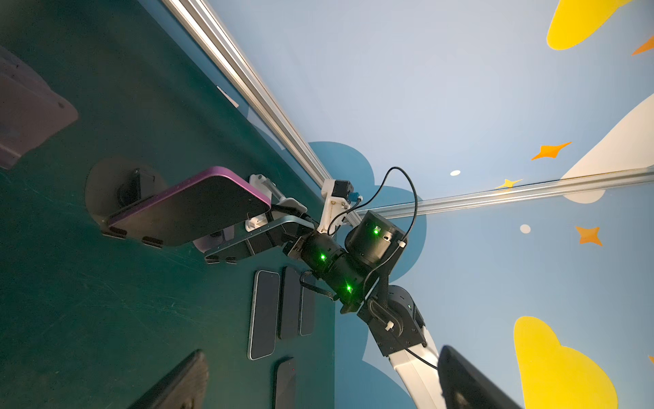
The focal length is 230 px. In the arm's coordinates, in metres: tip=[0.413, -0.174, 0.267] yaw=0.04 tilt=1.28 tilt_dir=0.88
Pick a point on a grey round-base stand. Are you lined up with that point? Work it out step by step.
Grey round-base stand: pixel (102, 184)
Where the gripper would land if it went straight down: (42, 338)
Gap right in the picture ≈ 0.006 m
Gap up in the picture ≈ 0.135 m
Picture right, in the arm's axes = (cos(yaw), sin(yaw)) = (cos(0.04), sin(0.04)) = (0.999, 0.040)
Picture up, in the arm's axes = (-sin(yaw), cos(yaw)) = (-0.040, 0.999)
Move = gap right · picture right + gap up · picture up = 0.006 · (0.999, 0.040) + 0.135 · (-0.040, 0.999) = (0.001, 0.135) m
New position = tip + move = (0.413, -0.174) + (0.001, 0.135) = (0.414, -0.039) m
Length of the move = √(0.001² + 0.135²) = 0.135 m
Lined up (within 0.02 m)? 0.135 ≥ 0.02, so no
